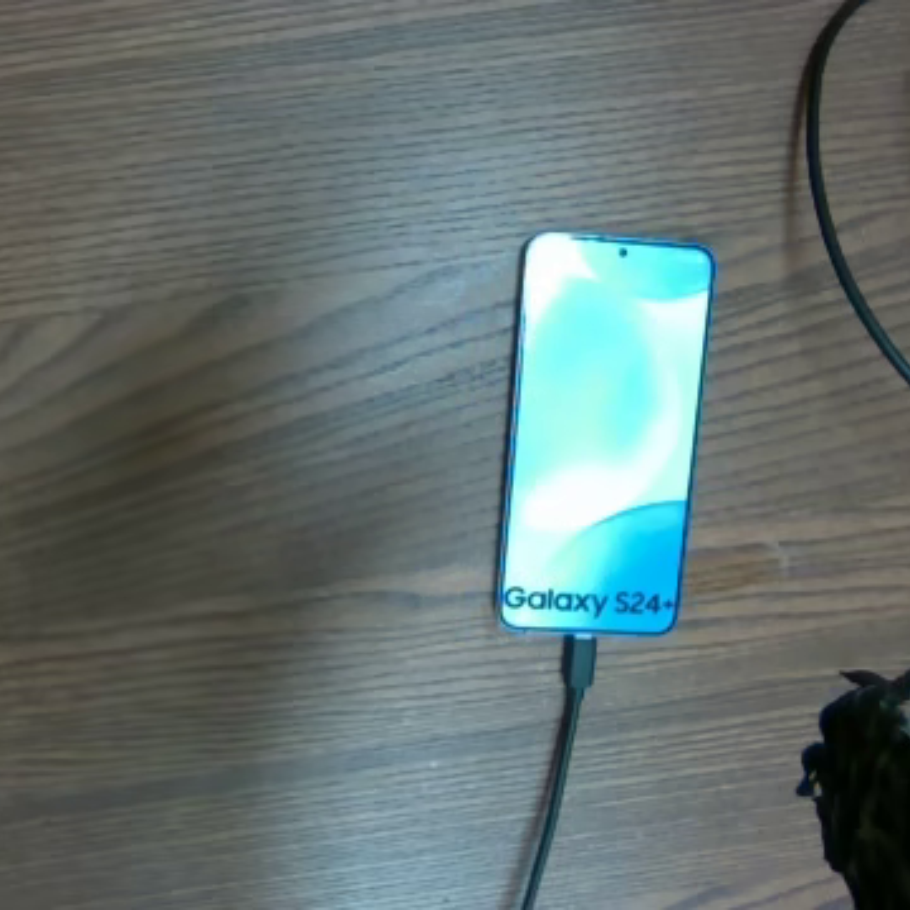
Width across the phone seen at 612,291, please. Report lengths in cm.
7.3 centimeters
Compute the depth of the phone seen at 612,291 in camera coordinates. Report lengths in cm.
31.9 centimeters
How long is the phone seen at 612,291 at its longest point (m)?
0.158 meters
